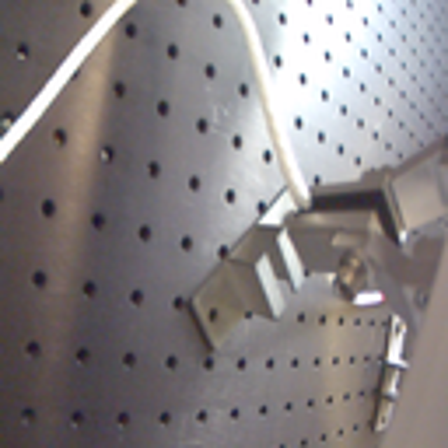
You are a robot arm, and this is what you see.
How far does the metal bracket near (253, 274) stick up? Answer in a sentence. Its top is 1 inch up.
